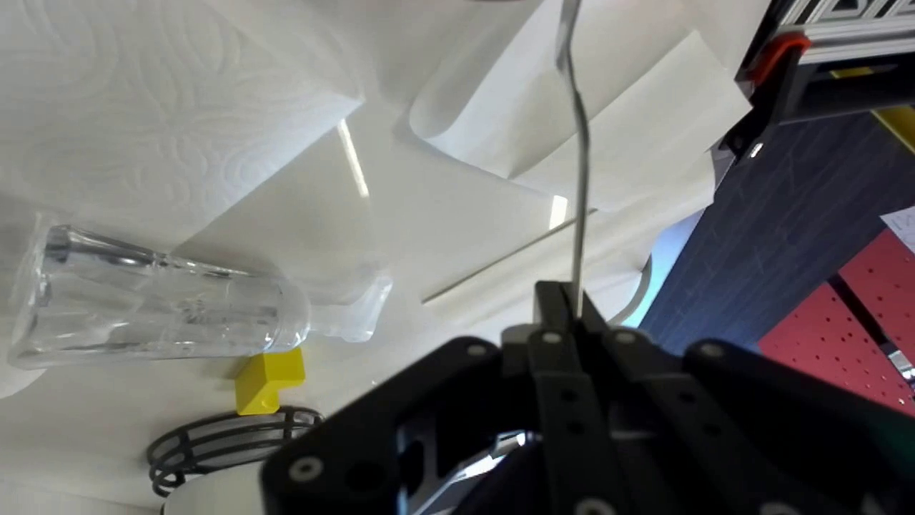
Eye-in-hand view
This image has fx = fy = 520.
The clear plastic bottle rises 4.2 cm from the work surface.
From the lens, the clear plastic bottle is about 23.4 cm away.
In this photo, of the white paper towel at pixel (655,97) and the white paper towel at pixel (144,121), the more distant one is the white paper towel at pixel (655,97).
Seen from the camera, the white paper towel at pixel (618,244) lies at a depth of 42.0 cm.
